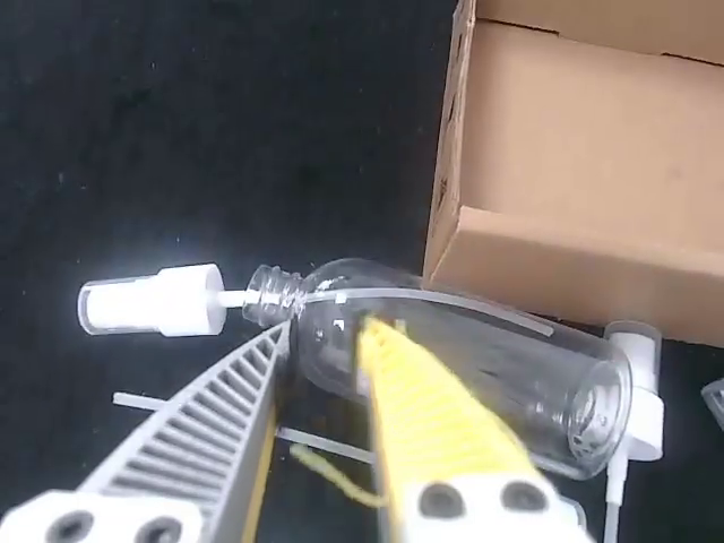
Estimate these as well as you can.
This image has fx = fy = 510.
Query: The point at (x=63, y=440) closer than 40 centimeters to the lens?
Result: yes
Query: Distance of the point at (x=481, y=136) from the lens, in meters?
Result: The point at (x=481, y=136) sits about 0.24 meters away.
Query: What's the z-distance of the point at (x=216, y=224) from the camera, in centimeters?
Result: It's about 22 centimeters away.
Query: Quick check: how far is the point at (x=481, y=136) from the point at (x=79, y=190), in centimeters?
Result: Roughly 18 centimeters.
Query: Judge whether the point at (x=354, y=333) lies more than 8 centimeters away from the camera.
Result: yes
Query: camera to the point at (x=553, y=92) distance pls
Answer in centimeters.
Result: 25 centimeters from the camera.
